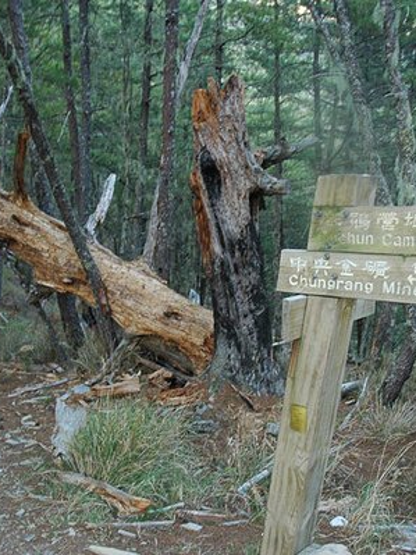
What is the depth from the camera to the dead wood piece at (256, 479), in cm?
466.2
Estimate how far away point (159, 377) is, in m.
6.617
